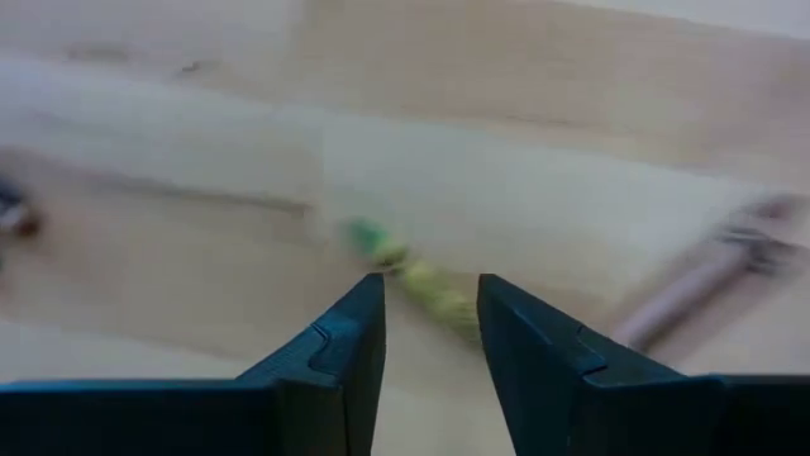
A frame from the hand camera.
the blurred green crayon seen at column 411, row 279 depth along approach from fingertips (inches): 1.0
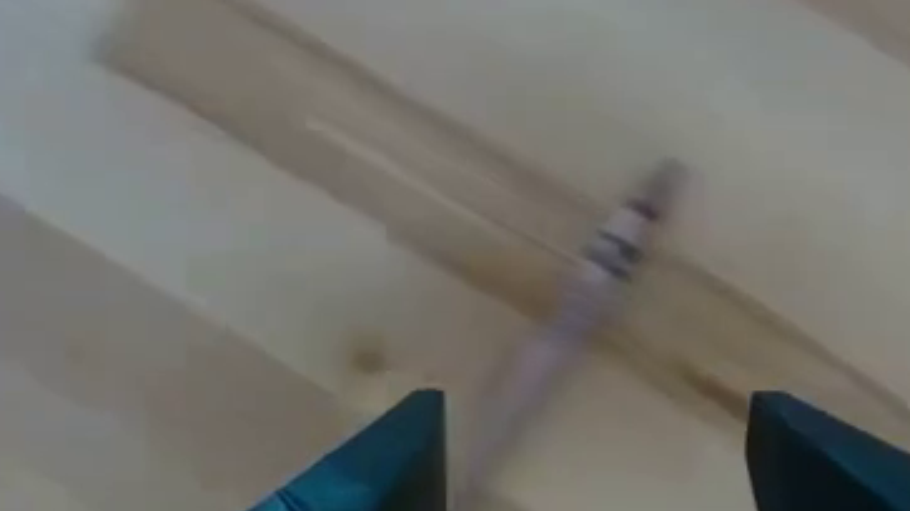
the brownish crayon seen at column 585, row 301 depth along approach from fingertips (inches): 2.1
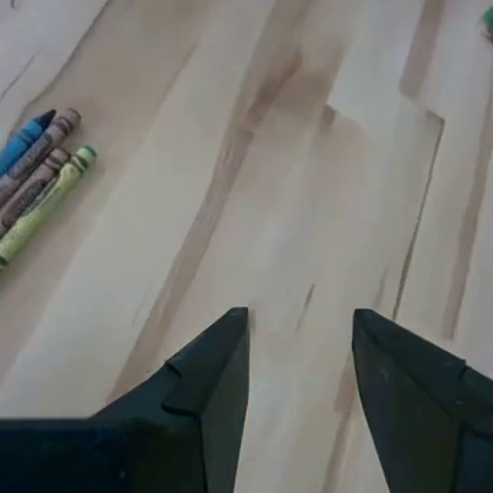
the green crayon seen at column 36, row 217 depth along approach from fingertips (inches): 4.1
